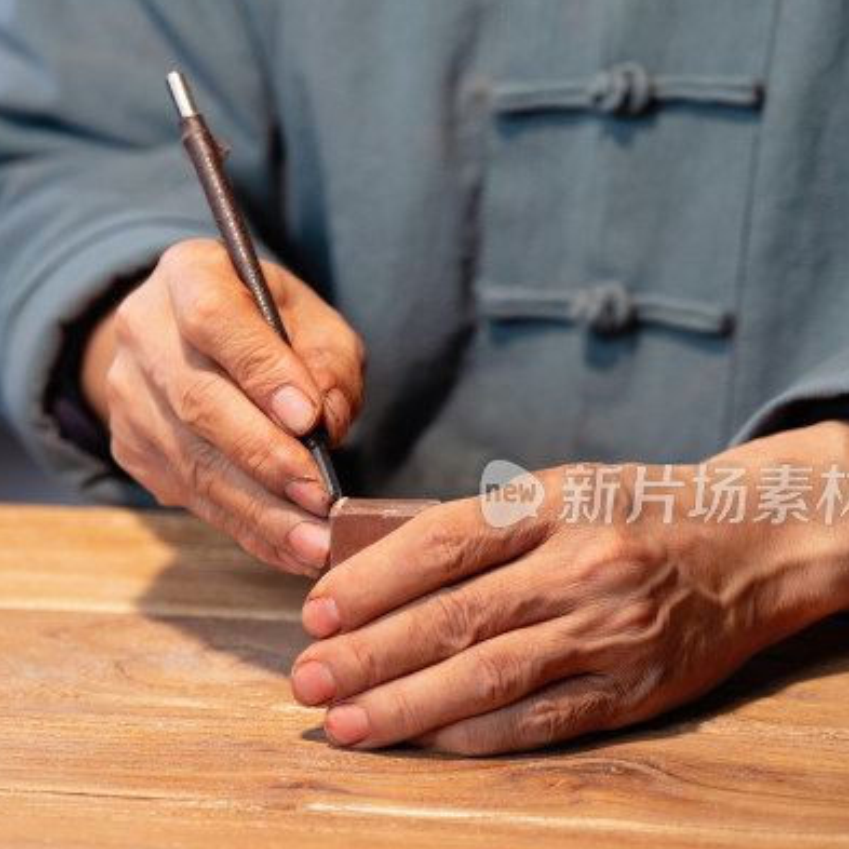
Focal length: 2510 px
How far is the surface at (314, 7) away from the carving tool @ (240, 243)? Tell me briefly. Around 7.8 in.
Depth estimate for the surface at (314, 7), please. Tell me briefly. Somewhere near 35.6 in.
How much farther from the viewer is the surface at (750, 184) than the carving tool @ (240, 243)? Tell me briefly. 4.5 in more distance.
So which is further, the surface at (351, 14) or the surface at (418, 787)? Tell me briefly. Looks like the surface at (351, 14).
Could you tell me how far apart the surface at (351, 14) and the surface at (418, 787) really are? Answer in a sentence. The distance is about 14.0 in.
